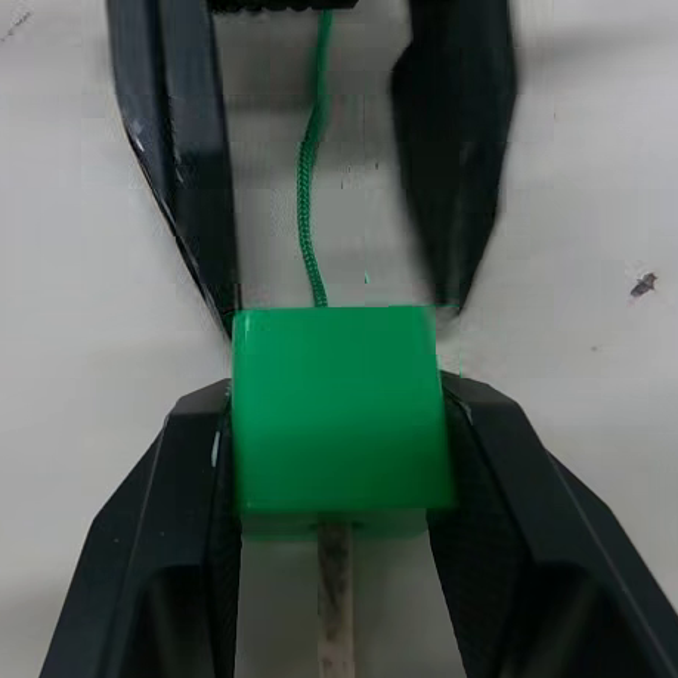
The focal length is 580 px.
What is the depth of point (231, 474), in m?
0.073
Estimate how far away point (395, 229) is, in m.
0.117
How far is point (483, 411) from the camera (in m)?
0.076
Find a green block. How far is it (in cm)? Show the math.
Pixel: (337, 405)
Edges: (339, 309), (344, 520)
Size in pixels = √((344 - 339)² + (520 - 309)²) = 211 px
Physical size ≈ 2.8 cm
Distance from the camera = focal length · physical size / size in pixels = 580 · 2.8 / 211 = 7.7 cm
